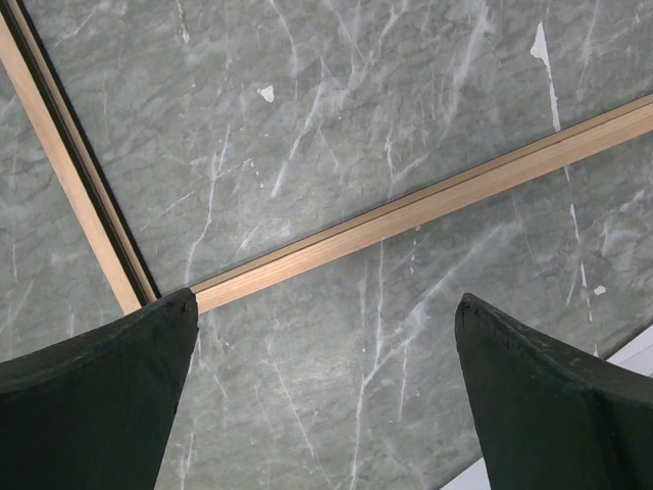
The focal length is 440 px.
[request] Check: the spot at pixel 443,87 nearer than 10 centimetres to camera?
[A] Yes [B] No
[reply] B
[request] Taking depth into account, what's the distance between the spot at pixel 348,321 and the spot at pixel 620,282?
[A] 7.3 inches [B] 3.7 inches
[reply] A
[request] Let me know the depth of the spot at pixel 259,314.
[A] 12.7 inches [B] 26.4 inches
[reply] A
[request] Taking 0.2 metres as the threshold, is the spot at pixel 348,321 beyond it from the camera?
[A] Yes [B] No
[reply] A
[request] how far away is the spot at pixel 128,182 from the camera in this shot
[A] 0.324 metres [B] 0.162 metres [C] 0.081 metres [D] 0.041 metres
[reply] A
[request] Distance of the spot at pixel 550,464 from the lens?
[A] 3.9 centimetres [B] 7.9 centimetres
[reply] B
